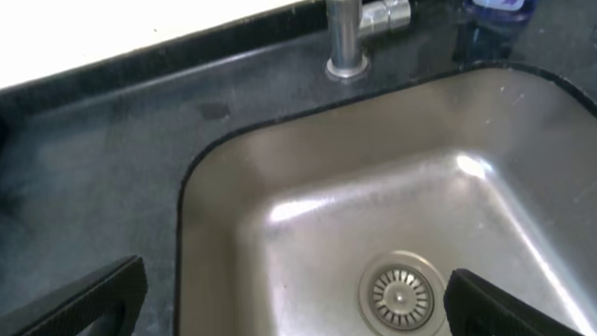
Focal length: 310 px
* **which nearer the tap at pixel x=346, y=39 or the surface at x=278, y=164:** the tap at pixel x=346, y=39
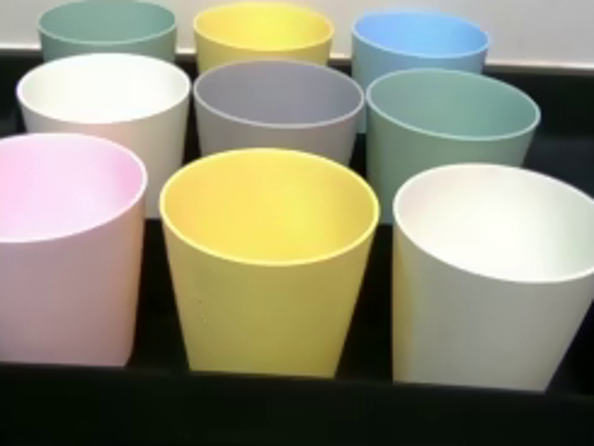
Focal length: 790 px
* **which nearer the pink cup at pixel x=35, y=246 or the surface at x=481, y=214:** the pink cup at pixel x=35, y=246
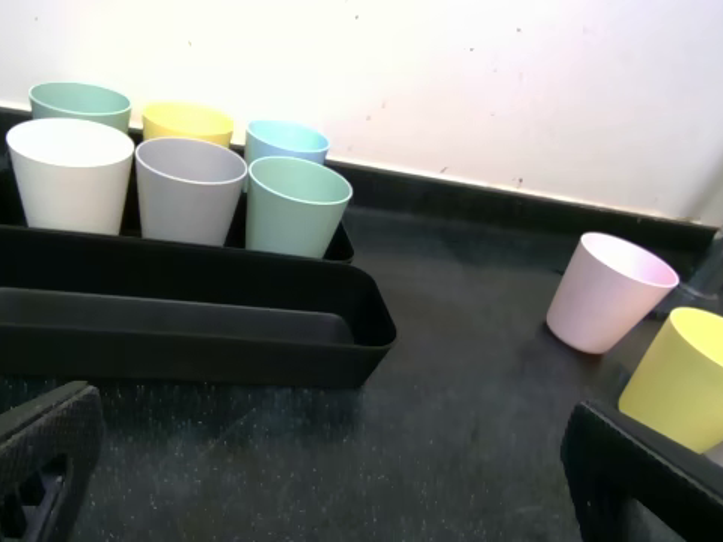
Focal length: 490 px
* **which nearer the pale pink cup at pixel x=612, y=291 or the surface at x=0, y=252:** the surface at x=0, y=252
